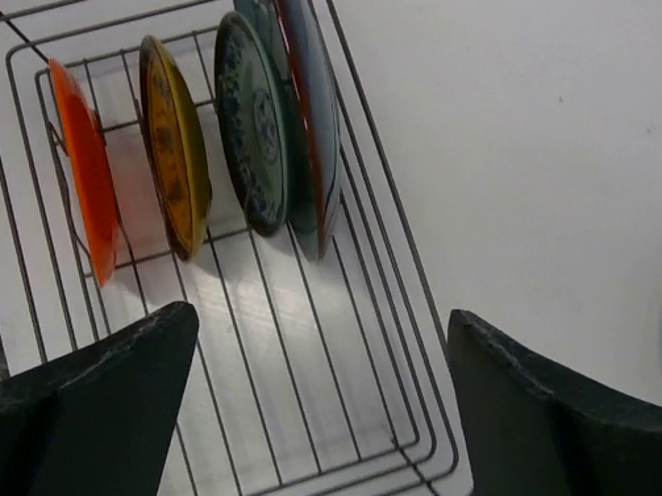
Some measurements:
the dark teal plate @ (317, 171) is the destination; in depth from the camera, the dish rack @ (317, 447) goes closer
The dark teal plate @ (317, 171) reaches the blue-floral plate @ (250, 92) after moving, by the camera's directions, 5.1 cm to the left, 7.2 cm up and 9.3 cm forward.
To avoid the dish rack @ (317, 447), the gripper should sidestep right.
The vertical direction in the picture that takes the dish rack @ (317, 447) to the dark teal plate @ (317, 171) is up.
